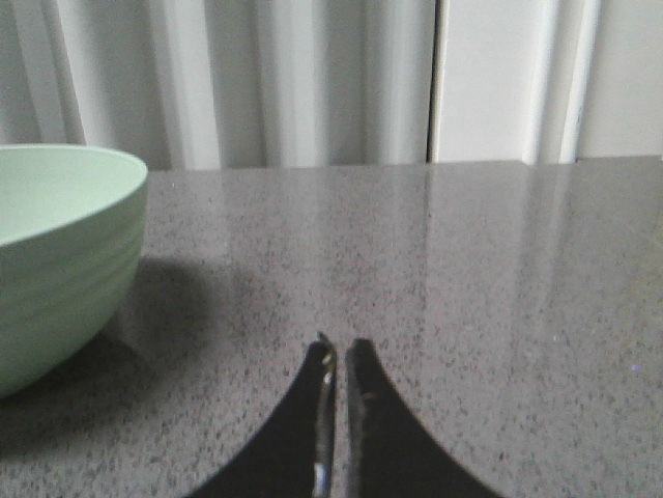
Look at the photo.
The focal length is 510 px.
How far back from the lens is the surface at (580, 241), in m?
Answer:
That's 0.421 m.
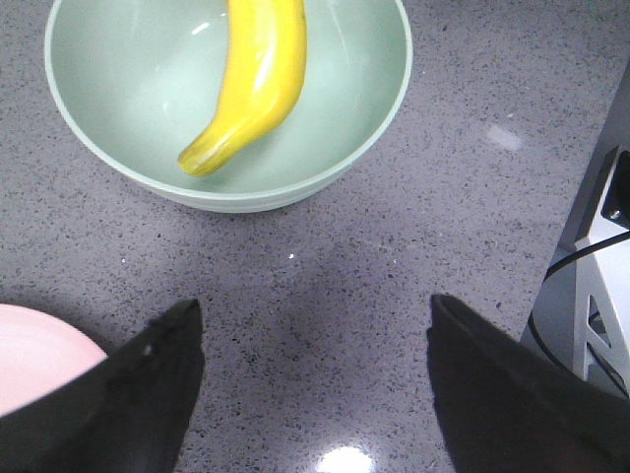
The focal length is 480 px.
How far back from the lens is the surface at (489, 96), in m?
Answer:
That's 0.381 m.
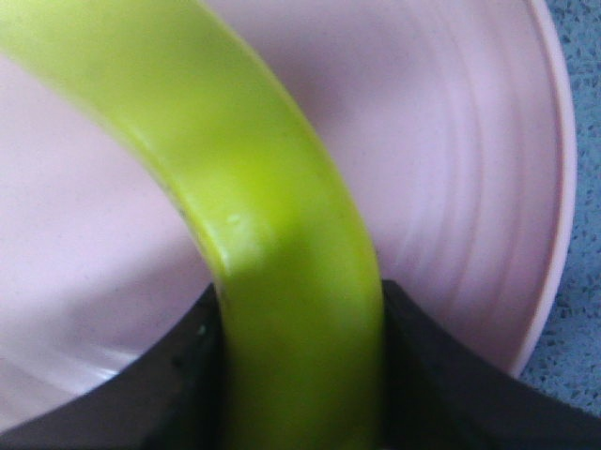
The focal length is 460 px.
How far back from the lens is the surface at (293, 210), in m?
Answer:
That's 0.086 m.
